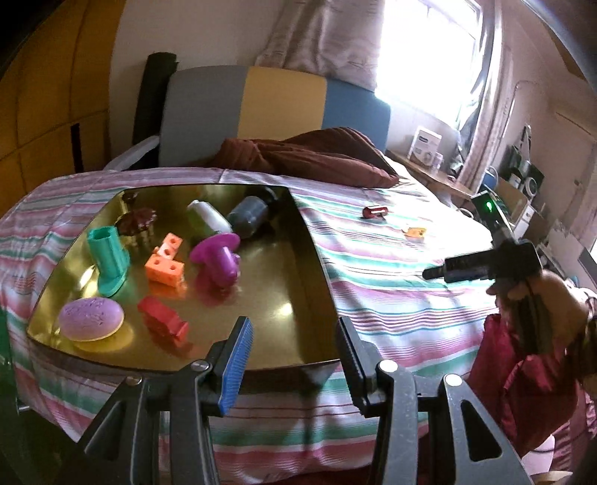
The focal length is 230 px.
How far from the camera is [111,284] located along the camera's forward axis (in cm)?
18.9

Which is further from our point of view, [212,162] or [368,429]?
[212,162]

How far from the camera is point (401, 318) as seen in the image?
0.25 metres

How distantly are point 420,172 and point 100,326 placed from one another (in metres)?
1.34

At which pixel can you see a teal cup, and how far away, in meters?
[107, 261], 0.185 meters

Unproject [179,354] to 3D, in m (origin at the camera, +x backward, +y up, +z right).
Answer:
(-0.172, -0.083, -0.100)

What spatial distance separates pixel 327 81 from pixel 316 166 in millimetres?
706

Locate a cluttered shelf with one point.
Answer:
(522,187)

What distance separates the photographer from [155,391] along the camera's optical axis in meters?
0.06

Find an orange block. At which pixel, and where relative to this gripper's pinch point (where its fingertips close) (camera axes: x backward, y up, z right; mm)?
(166,261), offset (-88, 33, -135)

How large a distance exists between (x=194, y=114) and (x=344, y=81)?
73.4 centimetres

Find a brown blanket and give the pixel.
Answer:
(310, 157)

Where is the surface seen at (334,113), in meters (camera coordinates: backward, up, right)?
(-0.923, 0.696, 0.194)

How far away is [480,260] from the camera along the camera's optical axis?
8.02 inches

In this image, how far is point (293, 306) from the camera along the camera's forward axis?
237mm

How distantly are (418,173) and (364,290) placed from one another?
110.0cm

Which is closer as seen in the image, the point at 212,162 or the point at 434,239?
the point at 434,239

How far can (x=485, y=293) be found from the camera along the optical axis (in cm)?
33.7

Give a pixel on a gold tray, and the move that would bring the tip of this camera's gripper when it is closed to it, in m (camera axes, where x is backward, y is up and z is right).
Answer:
[310,261], offset (-0.109, 0.033, 0.017)

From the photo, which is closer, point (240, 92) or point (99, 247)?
point (99, 247)

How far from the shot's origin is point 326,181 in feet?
1.83

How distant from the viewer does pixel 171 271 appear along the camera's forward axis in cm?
21.4
